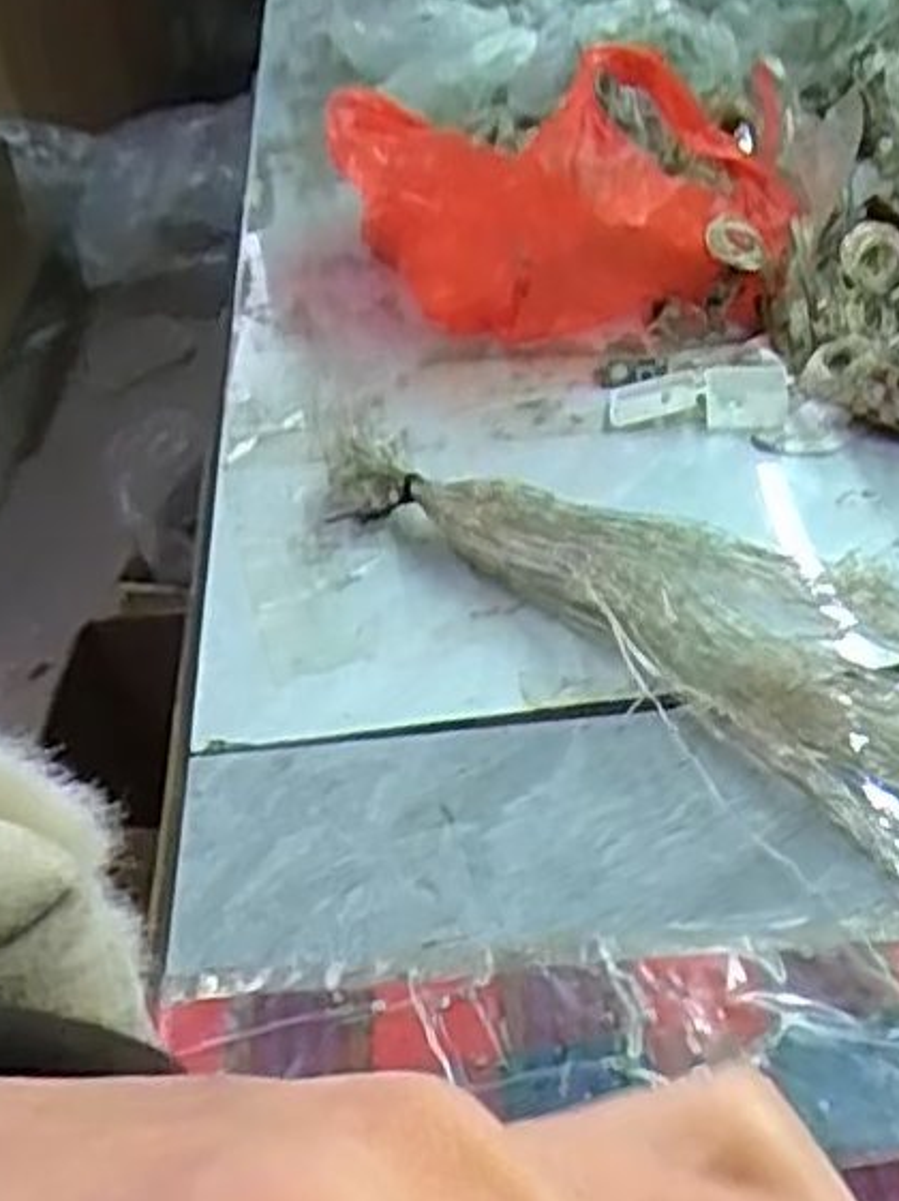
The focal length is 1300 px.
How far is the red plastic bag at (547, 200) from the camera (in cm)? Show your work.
Edge pixels: (336, 170), (781, 116)
Real size ≈ 15.1 cm
Apparent size = √((781 - 336)² + (170 - 116)²) = 448 px
Distance from the camera = focal length × real size / apparent size = 1300 × 15.1 / 448 = 43.8 cm
